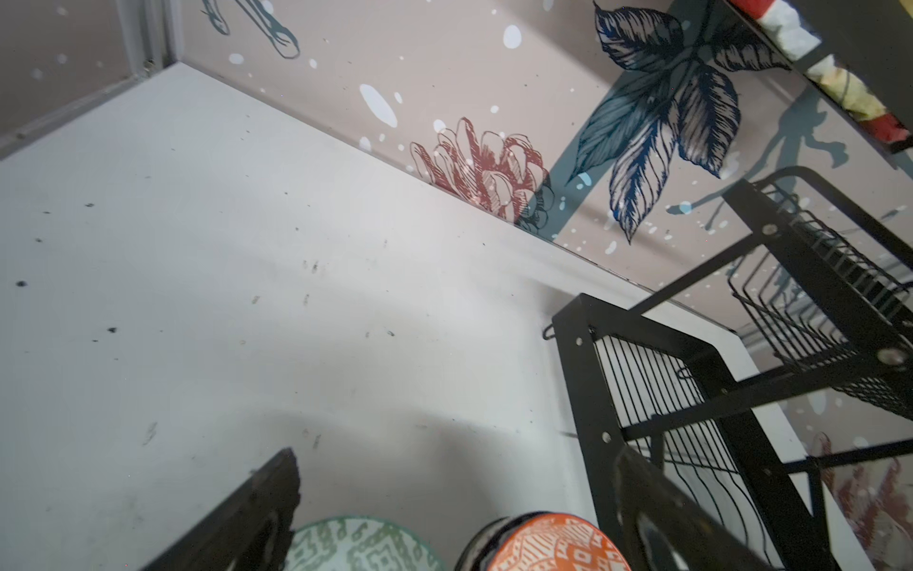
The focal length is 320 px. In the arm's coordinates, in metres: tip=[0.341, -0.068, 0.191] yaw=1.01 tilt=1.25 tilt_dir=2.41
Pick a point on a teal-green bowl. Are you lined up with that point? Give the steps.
Teal-green bowl: pixel (354, 547)
Where the gripper would land if lowered vertically: (370, 509)
Gap right in the picture ≈ -0.004 m
Gap up in the picture ≈ -0.013 m
Picture right, in the arm's axes = (cos(yaw), sin(yaw)) = (cos(1.01), sin(1.01)) = (0.532, 0.847)
Picture up, in the arm's axes = (-sin(yaw), cos(yaw)) = (-0.847, 0.532)
Move = gap right × picture right + gap up × picture up = -0.004 × (0.532, 0.847) + (-0.013) × (-0.847, 0.532) = (0.009, -0.010) m
Goal = tip + move = (0.341, -0.068) + (0.009, -0.010) = (0.350, -0.078) m
Length of the move = √(0.009² + (-0.010)²) = 0.013 m
Lined up (within 0.02 m)? 0.013 < 0.02, so yes
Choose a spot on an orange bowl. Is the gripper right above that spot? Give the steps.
Orange bowl: pixel (553, 545)
Where the gripper would land if lowered vertically: (370, 509)
Gap right in the picture ≈ 0.098 m
Gap up in the picture ≈ -0.009 m
Picture right, in the arm's axes = (cos(yaw), sin(yaw)) = (cos(1.01), sin(1.01)) = (0.532, 0.847)
Picture up, in the arm's axes = (-sin(yaw), cos(yaw)) = (-0.847, 0.532)
Move = gap right × picture right + gap up × picture up = 0.098 × (0.532, 0.847) + (-0.009) × (-0.847, 0.532) = (0.060, 0.078) m
Goal = tip + move = (0.341, -0.068) + (0.060, 0.078) = (0.401, 0.010) m
Length of the move = √(0.060² + 0.078²) = 0.098 m
Lined up (within 0.02 m)? 0.098 ≥ 0.02, so no
